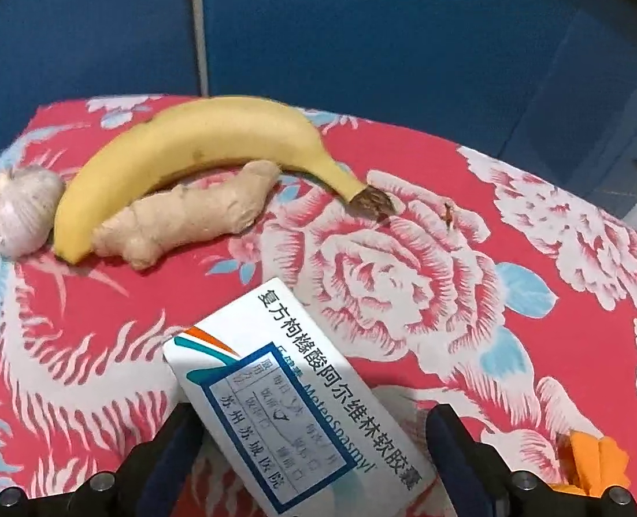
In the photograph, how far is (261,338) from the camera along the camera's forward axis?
11.3cm

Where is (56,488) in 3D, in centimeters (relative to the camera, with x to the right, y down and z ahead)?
(-10.2, 8.3, 8.7)

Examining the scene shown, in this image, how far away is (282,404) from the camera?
100 mm

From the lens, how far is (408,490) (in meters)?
0.088

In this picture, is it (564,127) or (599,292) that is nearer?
(599,292)

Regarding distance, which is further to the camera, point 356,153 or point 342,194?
point 356,153

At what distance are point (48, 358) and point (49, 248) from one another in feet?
0.210

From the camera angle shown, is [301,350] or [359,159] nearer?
[301,350]

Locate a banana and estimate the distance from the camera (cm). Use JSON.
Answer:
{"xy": [204, 149], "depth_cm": 16.7}

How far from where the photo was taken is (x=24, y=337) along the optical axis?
0.395 feet

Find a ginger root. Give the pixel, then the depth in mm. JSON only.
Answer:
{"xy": [187, 219], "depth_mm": 144}

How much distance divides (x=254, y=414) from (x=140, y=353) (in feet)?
0.191

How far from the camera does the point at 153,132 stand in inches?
6.08

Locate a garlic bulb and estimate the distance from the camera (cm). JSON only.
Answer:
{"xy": [21, 207], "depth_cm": 12.8}

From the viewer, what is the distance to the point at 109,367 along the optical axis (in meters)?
0.119

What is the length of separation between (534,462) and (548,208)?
6.52 inches

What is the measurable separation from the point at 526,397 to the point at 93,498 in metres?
0.161

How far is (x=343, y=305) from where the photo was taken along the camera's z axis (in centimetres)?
14.5

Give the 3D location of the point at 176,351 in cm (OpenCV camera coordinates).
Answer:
(-4.7, 2.9, 10.8)

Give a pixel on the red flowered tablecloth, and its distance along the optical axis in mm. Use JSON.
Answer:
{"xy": [441, 288], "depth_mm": 155}

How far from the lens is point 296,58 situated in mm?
352

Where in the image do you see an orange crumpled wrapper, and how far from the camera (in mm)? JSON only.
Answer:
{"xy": [594, 462], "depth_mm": 96}
